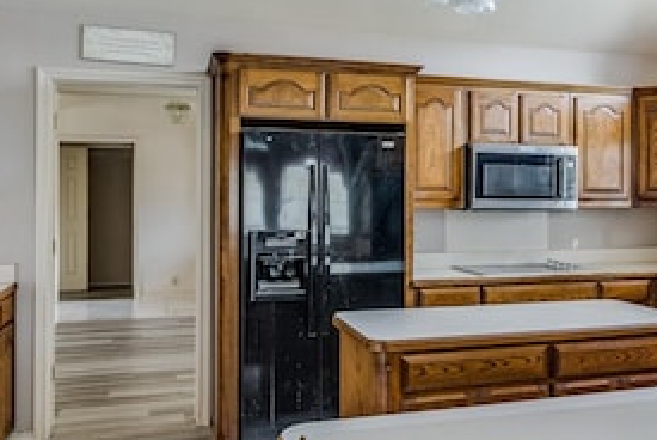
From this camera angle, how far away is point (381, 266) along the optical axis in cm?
429

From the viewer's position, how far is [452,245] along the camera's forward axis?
517cm

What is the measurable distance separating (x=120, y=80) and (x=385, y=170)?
1686 millimetres

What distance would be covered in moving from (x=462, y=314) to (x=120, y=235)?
8196 millimetres

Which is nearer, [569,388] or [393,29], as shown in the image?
[569,388]

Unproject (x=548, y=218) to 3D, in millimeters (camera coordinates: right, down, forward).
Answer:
(1654, -11, 5305)

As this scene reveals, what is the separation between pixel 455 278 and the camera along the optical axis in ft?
15.0

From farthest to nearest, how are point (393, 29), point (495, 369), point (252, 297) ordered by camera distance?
1. point (393, 29)
2. point (252, 297)
3. point (495, 369)

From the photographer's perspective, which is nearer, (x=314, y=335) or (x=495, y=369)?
(x=495, y=369)

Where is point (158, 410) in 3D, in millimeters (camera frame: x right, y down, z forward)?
(-1063, 1222, 5035)

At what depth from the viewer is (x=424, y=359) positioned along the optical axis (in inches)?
109

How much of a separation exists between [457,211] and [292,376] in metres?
1.70

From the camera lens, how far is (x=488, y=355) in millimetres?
2855

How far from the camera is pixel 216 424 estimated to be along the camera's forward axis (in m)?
4.16

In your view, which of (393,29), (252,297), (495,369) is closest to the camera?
(495,369)

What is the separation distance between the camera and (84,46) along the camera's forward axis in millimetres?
4458

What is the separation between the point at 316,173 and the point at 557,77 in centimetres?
217

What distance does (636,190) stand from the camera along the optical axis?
16.9ft

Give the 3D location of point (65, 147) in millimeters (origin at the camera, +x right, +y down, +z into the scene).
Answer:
(-3312, -965, 9965)

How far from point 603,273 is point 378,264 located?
161cm

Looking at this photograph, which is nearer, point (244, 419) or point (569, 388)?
point (569, 388)

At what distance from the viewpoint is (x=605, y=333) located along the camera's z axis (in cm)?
292

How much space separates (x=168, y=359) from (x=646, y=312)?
166 inches
